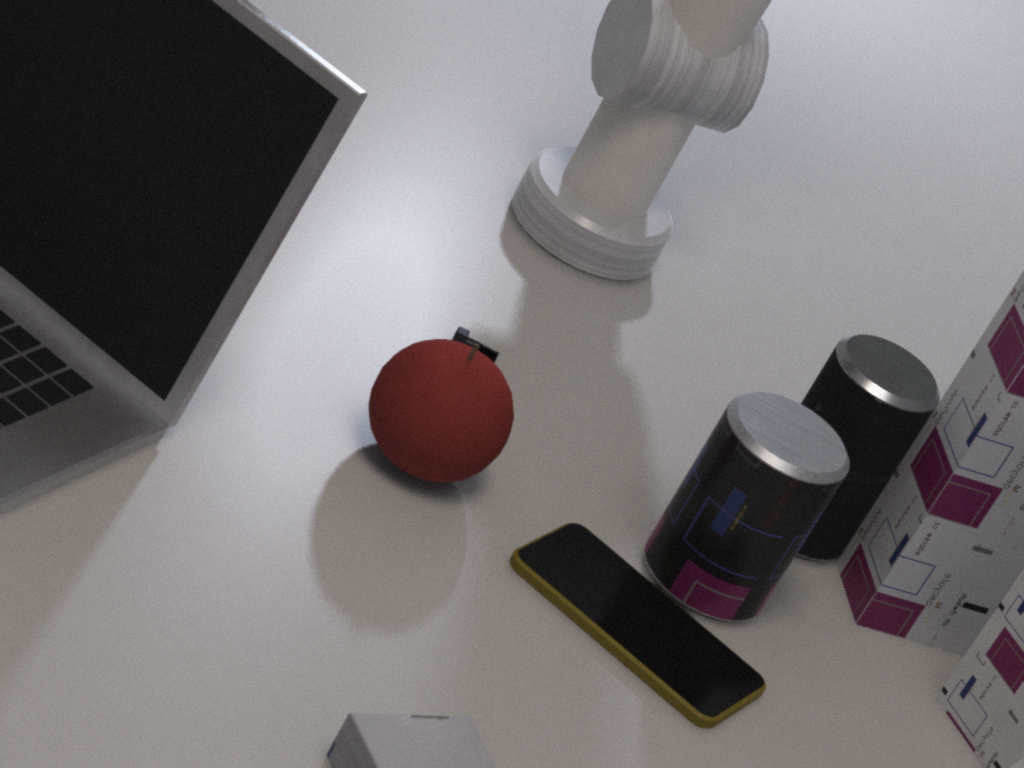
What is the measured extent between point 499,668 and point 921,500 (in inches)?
11.44

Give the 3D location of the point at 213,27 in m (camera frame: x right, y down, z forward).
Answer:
(-0.151, -0.180, 1.736)

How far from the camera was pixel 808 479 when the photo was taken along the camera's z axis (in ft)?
6.00

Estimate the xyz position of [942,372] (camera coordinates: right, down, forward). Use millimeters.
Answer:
(280, -7, 2237)

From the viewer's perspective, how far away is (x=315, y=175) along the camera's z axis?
1.73 metres

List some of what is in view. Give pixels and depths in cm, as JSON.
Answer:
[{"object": "can", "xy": [746, 506], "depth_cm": 184.0}]

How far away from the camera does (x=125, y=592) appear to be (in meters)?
1.67

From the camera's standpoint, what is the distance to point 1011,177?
253.1 centimetres

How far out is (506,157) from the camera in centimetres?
220.7

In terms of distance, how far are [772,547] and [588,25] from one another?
0.66m

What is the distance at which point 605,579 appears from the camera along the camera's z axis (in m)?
1.85

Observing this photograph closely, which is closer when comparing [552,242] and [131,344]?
[131,344]

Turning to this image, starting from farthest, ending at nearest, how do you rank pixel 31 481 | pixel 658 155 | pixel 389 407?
pixel 658 155 > pixel 389 407 > pixel 31 481

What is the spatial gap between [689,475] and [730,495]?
0.126 feet

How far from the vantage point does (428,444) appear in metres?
1.83

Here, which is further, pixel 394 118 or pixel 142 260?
pixel 394 118

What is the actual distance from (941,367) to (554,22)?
0.38 metres

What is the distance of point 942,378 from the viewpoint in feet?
7.32
